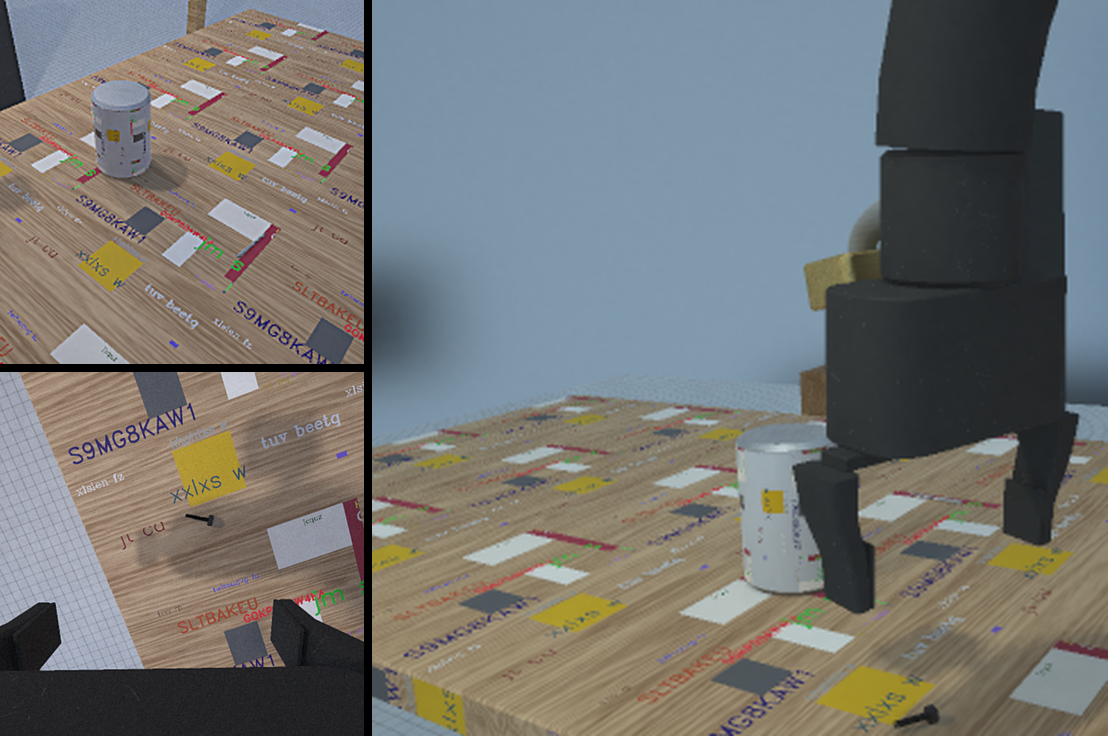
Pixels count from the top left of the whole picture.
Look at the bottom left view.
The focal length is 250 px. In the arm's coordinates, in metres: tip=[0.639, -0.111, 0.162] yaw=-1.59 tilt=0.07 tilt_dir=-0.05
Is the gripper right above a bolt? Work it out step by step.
Bolt: at (202, 519)
Going straight down, the gripper lands at: (174, 570)
Error right in the picture ~ 0.025 m
Error up in the picture ~ 0.045 m
Picture right, in the arm's axes = (cos(yaw), sin(yaw)) = (cos(-1.59), sin(-1.59)) = (-0.019, -1.000)
Picture up, in the arm's axes = (-sin(yaw), cos(yaw)) = (1.000, -0.019)
Move = error right * picture right + error up * picture up = 0.025 * (-0.019, -1.000) + 0.045 * (1.000, -0.019) = (0.045, -0.026) m
Goal = tip + move = (0.639, -0.111) + (0.045, -0.026) = (0.684, -0.137) m
Length of the move = sqrt(0.045**2 + (-0.026)**2) = 0.052 m
Lined up (within 0.02 m)? 0.052 >= 0.02, so no
